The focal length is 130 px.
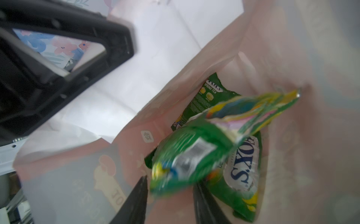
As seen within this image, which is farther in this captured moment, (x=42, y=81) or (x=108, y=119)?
(x=108, y=119)

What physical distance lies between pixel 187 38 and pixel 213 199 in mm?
89

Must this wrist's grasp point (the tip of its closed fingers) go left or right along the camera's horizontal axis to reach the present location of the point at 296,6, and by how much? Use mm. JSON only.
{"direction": "right", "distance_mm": 75}

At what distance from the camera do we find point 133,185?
0.413ft

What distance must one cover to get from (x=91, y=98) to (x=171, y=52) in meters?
0.06

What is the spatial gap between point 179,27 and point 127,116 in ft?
0.21

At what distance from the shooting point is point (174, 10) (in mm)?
69

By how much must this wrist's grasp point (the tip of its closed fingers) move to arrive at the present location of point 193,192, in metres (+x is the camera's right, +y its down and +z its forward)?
(0.018, 0.004, -0.003)

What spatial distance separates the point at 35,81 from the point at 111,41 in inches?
1.91

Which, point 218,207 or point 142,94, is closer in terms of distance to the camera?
point 218,207

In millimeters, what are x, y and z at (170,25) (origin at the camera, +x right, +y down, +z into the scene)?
(0, -47, 72)

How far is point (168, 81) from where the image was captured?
0.09 meters

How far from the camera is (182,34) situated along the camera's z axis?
75 mm

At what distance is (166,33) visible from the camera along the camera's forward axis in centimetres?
7.4

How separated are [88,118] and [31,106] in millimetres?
30

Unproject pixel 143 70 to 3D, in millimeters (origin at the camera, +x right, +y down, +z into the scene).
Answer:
(-18, -26, 82)

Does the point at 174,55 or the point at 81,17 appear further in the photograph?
the point at 174,55

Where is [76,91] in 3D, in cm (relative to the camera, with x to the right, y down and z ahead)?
(-5.4, -1.1, 7.3)

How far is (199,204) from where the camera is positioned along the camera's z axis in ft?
0.25

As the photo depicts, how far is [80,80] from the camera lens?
2.79 inches

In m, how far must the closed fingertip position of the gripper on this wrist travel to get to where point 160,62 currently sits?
0.08

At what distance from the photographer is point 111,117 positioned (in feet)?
0.30

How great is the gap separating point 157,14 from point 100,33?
1.26 inches

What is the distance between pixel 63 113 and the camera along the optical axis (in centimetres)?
8.7
